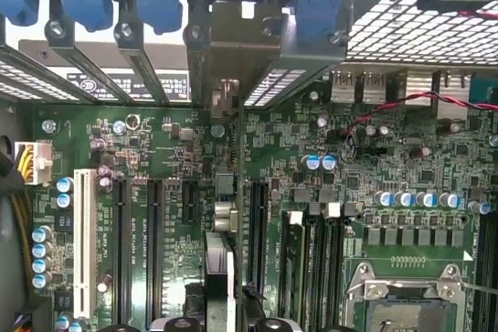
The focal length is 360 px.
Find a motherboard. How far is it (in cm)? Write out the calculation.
Location: (356, 230)
Endpoints: (33, 204), (486, 238)
Size in pixels = sqrt((486 - 33)**2 + (238 - 204)**2) = 454 px
Physical size ~ 27.6 cm
Distance from the camera = focal length * physical size / size in pixels = 360 * 27.6 / 454 = 21.9 cm
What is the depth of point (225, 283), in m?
0.129
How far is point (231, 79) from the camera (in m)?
0.143
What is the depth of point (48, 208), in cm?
21.5
